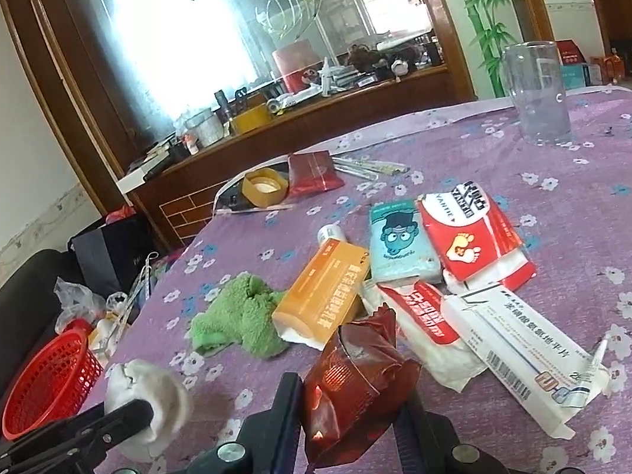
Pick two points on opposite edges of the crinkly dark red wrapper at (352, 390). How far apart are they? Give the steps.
Physical size: about 3.1 cm
Edges: (315, 362), (394, 421)
Size in the image = sqrt((394 - 315)^2 + (421 - 362)^2) = 99 px
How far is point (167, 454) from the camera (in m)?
0.26
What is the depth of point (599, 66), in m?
2.65
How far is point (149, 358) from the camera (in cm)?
37.6
